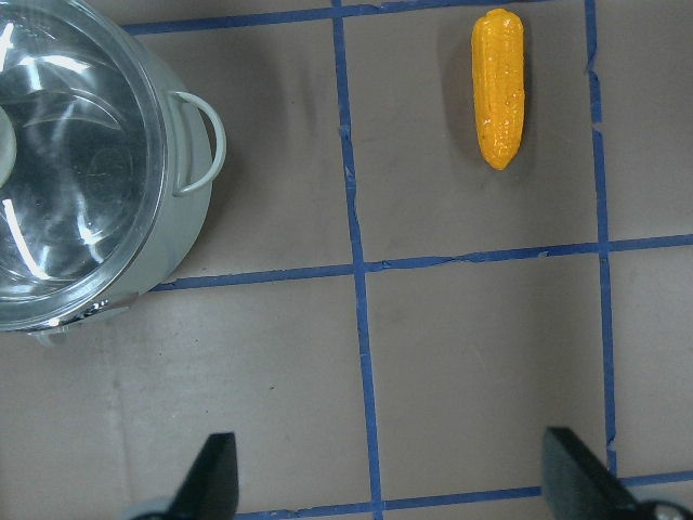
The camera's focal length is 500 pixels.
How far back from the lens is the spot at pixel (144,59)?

about 340 millimeters

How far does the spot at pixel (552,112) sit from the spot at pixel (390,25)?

about 173 millimeters

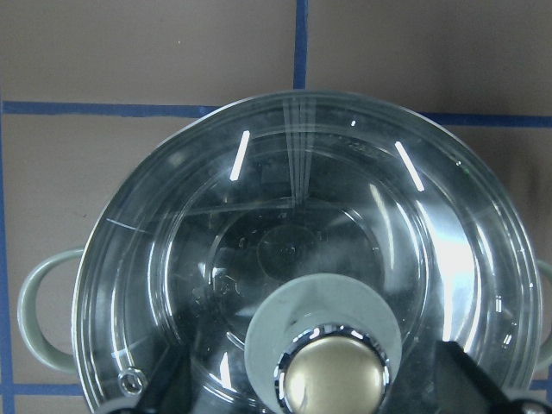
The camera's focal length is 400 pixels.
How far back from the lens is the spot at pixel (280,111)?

about 207 millimeters

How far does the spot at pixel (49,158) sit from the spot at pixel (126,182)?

about 171 millimeters

